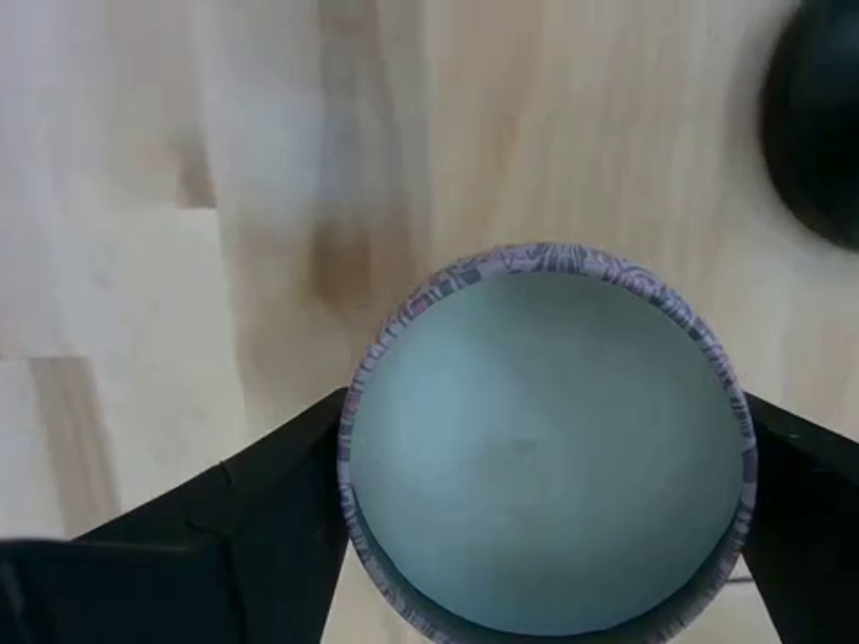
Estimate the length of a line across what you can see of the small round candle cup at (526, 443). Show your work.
True span ≈ 6.1 cm
Edges: (339, 443), (756, 443)
Span in the image = 756 - 339 = 417 px
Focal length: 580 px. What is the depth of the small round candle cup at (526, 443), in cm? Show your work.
Distance = focal length * true span / span in the image = 580 * 6.1 / 417 = 8.5 cm
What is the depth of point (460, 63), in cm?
12.4
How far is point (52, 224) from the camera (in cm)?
16.8
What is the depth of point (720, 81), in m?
0.129
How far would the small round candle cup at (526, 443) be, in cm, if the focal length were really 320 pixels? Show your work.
Distance = focal length * true span / span in the image = 320 * 6.1 / 417 = 4.7 cm
